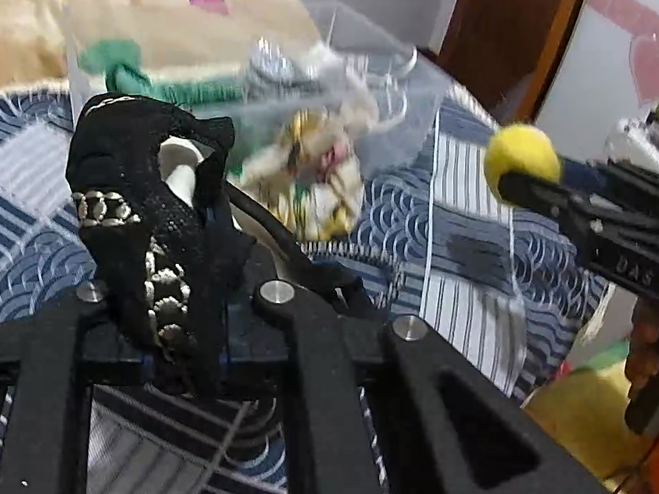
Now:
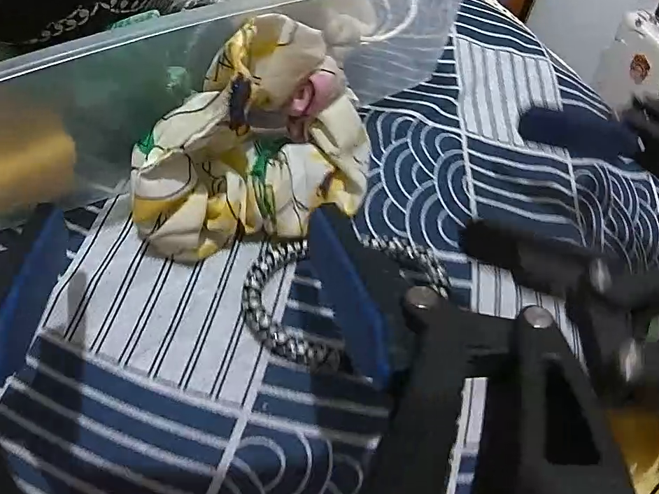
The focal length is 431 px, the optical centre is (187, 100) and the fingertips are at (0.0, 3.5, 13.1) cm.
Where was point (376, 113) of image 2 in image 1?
[372, 177]
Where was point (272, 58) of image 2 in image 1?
[313, 133]
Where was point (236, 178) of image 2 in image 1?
[284, 200]
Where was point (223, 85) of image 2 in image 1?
[286, 145]
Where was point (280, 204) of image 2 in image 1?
[308, 219]
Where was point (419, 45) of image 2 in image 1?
[407, 137]
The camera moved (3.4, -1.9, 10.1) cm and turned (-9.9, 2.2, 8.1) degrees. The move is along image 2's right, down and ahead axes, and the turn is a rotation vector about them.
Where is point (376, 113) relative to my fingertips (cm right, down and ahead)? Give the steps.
In image 1: (372, 177)
Lens distortion: too large to triangulate
Estimated depth ≈ 19.3 cm
Right of the camera ≈ 9.1 cm
Down from the camera ≈ 0.6 cm
From the fingertips = (right, down, depth) − fingertips = (9.1, 0.6, 19.3) − (0.0, 3.5, 13.1) = (9.1, -2.9, 6.2) cm
Between the fingers? no
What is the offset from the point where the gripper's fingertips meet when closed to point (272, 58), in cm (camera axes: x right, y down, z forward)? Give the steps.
In image 1: (313, 133)
Lens distortion: too large to triangulate
Estimated depth ≈ 13.1 cm
Right of the camera = (x − centre x) × depth / focal length = (272 − 187) × 13.1 / 431 = 2.6 cm
Down from the camera = (y − centre y) × depth / focal length = (58 − 100) × 13.1 / 431 = -1.3 cm
From the fingertips = (right, down, depth) − fingertips = (2.6, -1.3, 13.1) − (0.0, 3.5, 13.1) = (2.6, -4.8, 0.0) cm
Between the fingers? no
